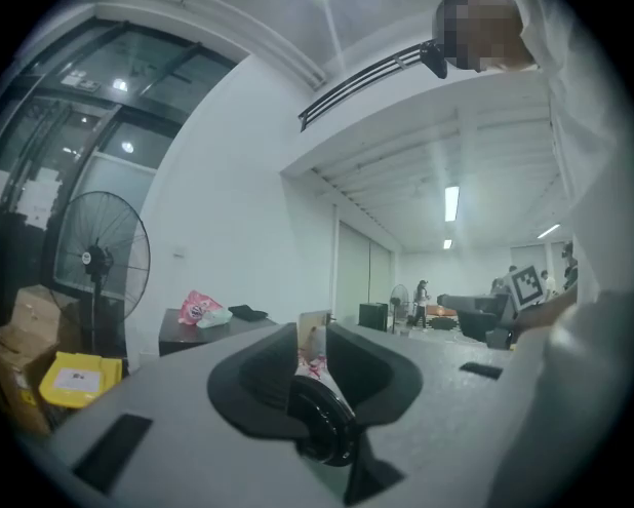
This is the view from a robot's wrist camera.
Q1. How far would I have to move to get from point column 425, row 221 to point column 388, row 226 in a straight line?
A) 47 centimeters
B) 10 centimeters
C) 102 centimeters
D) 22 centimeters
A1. C

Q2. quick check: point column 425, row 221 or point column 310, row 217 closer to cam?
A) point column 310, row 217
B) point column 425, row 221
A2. A

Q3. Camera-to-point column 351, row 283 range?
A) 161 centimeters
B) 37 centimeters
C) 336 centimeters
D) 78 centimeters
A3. C

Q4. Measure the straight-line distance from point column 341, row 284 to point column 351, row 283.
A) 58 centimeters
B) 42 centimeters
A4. B

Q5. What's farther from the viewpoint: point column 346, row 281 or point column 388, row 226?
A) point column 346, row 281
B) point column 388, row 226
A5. B

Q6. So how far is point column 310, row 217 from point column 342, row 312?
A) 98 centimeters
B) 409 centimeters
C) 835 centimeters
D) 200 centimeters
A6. D

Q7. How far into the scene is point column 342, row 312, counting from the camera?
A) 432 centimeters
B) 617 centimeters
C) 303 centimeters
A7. C

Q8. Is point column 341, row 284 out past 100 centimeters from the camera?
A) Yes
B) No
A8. A

